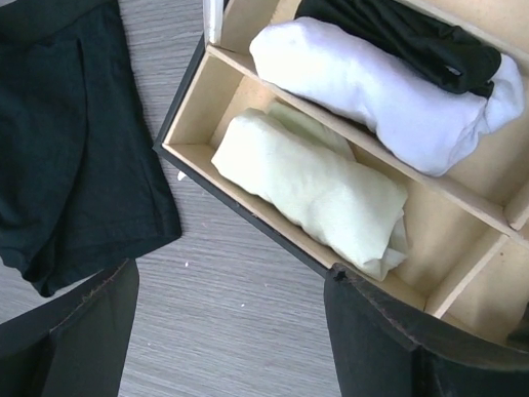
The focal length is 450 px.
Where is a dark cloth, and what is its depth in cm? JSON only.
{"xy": [442, 51], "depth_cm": 16.3}
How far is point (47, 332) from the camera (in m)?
0.08
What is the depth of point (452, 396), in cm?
6.2
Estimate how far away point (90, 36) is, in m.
0.32
